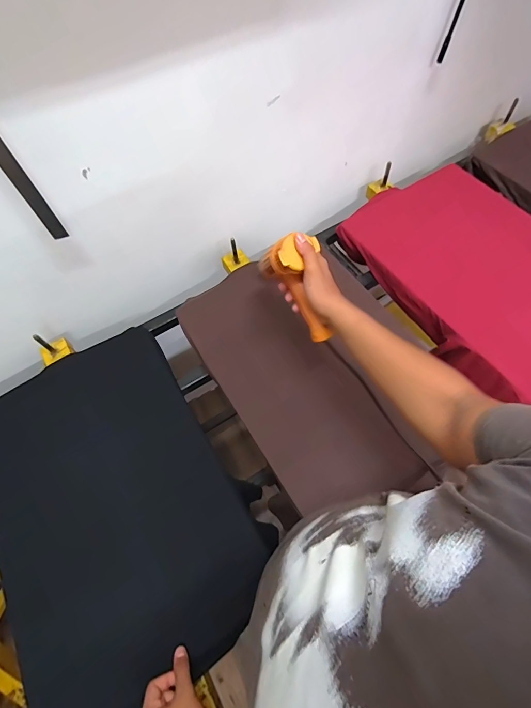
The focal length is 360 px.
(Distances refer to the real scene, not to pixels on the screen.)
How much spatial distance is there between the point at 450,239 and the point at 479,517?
74.7 centimetres

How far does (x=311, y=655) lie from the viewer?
11.13 inches

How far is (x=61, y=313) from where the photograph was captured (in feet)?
3.204

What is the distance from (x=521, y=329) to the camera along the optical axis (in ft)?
2.565

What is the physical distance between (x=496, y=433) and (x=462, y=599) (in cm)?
17.6

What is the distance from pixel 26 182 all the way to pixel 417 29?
882 millimetres

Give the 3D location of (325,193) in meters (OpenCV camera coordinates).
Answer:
(0.176, -0.476, 1.053)

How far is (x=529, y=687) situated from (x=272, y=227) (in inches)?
43.21

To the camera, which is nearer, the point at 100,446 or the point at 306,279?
the point at 306,279

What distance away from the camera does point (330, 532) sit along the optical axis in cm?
40.7

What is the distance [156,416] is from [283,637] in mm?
436

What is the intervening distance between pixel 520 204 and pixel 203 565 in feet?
3.910

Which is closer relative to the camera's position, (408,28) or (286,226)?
(408,28)

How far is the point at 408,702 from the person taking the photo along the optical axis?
19.2cm

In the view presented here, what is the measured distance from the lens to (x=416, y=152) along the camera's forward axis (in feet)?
3.456

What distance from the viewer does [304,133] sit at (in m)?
0.951

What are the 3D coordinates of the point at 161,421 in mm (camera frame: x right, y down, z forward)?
(-198, 128, 677)

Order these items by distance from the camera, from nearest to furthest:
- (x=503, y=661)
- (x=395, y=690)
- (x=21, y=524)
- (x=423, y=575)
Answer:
(x=503, y=661)
(x=395, y=690)
(x=423, y=575)
(x=21, y=524)

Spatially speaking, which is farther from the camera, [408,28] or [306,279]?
[408,28]

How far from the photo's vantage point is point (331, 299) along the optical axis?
21.44 inches

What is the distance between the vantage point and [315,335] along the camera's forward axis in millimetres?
617

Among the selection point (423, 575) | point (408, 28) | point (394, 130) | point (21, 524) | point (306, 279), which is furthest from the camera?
point (394, 130)

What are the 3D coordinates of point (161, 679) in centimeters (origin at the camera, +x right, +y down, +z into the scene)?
(-15.2, 47.7, 52.1)
